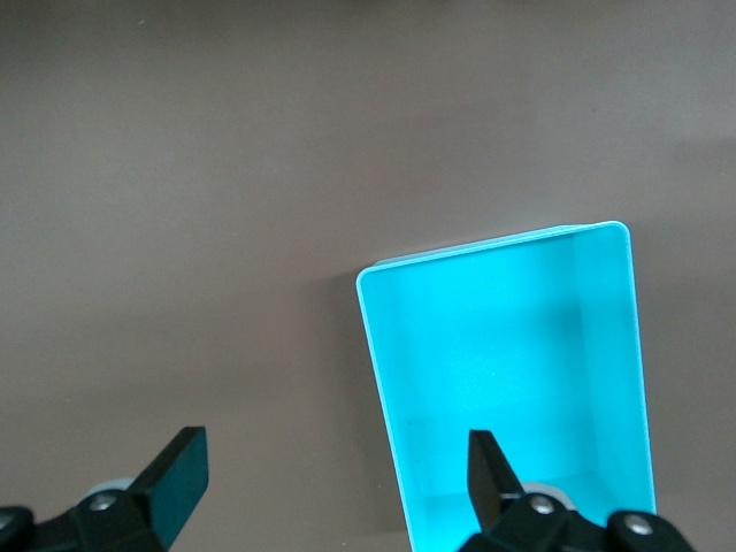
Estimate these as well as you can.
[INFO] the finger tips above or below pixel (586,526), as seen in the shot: above
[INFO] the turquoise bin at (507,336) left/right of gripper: right
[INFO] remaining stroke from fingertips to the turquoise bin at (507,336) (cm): 33.6
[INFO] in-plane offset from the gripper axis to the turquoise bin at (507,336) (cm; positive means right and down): (16.9, 4.6)
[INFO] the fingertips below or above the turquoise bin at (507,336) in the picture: below
